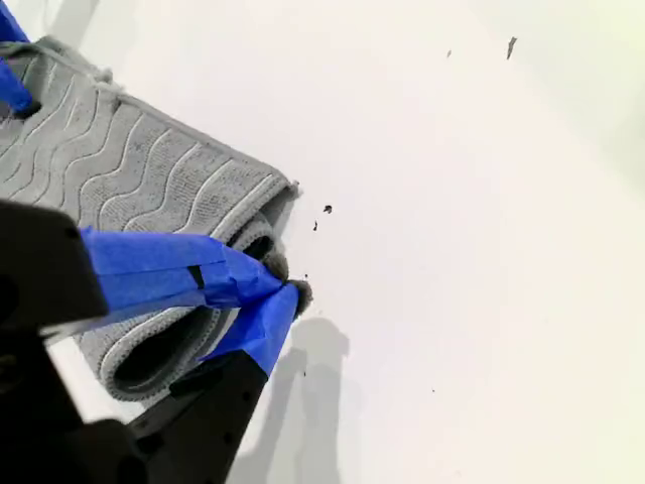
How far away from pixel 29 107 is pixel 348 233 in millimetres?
233

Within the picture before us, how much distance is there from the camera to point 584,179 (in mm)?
134

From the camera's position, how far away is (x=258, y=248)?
0.173 meters

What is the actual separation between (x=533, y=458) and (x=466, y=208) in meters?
0.074

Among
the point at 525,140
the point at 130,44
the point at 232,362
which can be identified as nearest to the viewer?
the point at 232,362

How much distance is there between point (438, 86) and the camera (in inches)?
6.79

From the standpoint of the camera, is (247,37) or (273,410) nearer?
(273,410)

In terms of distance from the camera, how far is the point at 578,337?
0.120 m

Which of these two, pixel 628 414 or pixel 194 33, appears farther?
pixel 194 33

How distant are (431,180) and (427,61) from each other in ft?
0.177

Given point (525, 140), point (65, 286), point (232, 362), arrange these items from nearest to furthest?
1. point (65, 286)
2. point (232, 362)
3. point (525, 140)

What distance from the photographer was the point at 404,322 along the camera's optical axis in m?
0.145

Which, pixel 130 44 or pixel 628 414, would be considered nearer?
pixel 628 414

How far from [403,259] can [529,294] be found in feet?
0.132

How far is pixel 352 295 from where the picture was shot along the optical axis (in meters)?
0.157

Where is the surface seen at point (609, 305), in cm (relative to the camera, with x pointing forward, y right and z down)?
(12.0, 7.4, 1.7)

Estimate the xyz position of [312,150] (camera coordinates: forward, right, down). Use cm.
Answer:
(19.2, -0.6, -3.8)

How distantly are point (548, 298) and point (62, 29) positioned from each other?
42.2cm

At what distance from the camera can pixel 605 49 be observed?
145mm

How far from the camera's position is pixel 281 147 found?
202 mm

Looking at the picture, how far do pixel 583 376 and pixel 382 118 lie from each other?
113 millimetres

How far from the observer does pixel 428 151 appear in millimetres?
164

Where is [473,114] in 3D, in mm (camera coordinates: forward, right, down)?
(160, 52, -45)
